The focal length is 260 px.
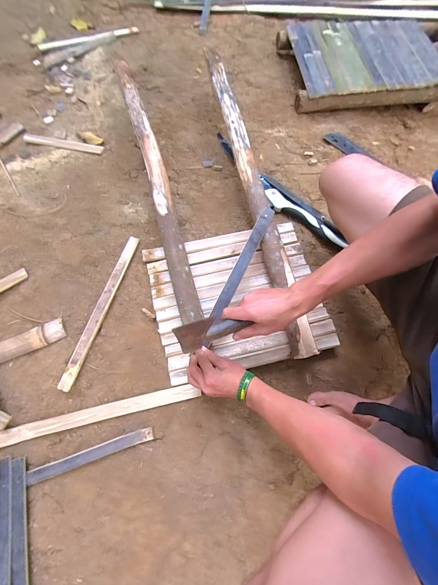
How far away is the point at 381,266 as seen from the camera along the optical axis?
0.382 m

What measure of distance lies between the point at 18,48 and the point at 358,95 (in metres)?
1.350

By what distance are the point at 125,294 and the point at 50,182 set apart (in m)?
0.472

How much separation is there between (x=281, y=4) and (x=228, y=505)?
1989 mm

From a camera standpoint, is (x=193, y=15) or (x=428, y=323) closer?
(x=428, y=323)

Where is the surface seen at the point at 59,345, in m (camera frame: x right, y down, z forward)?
(-0.379, 0.127, 0.617)

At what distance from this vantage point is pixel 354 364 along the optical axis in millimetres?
634

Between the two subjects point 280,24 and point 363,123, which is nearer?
point 363,123

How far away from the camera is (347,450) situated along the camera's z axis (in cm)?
30.7

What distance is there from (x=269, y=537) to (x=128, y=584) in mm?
270

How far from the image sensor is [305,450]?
343mm

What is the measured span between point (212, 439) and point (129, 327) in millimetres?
319

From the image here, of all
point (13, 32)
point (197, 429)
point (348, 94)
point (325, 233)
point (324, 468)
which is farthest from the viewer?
point (13, 32)

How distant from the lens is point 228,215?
0.755 m

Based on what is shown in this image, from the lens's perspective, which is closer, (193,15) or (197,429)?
(197,429)

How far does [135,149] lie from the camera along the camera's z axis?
830 millimetres

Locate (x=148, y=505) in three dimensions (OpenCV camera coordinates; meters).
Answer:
(-0.138, 0.419, 0.510)

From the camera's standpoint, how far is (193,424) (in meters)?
0.564

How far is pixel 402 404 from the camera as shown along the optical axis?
1.332ft

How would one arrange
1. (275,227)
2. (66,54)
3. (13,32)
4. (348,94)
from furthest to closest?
(13,32), (66,54), (348,94), (275,227)

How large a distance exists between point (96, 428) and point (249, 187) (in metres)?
0.673

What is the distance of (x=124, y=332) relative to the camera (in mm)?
632

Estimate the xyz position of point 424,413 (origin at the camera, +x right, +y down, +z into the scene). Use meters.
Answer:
(0.278, 0.162, 0.349)
